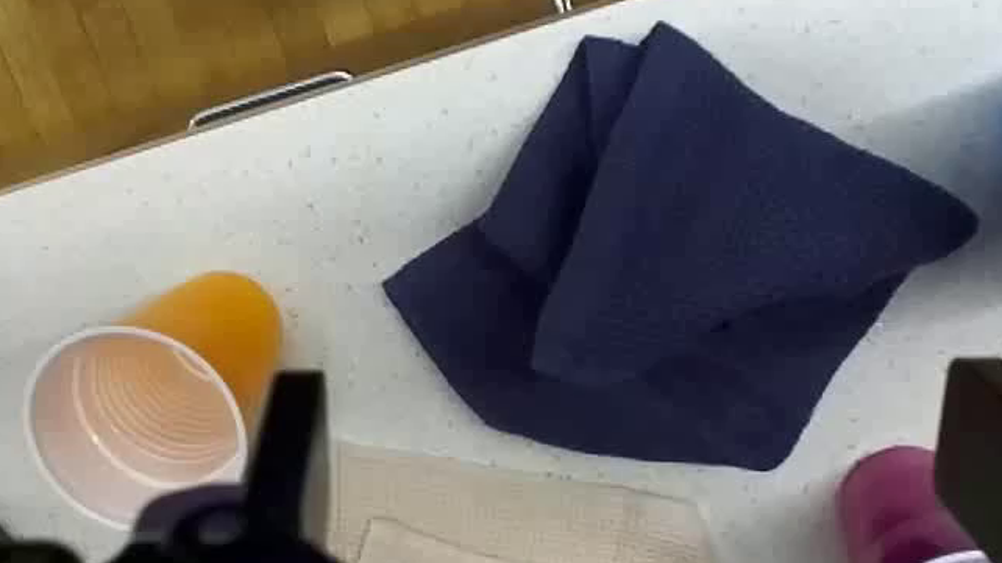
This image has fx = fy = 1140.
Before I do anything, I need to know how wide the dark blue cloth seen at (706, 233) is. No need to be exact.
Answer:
17 centimetres
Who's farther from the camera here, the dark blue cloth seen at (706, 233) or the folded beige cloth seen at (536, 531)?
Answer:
the folded beige cloth
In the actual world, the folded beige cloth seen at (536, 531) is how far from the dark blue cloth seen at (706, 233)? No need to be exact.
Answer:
19 centimetres
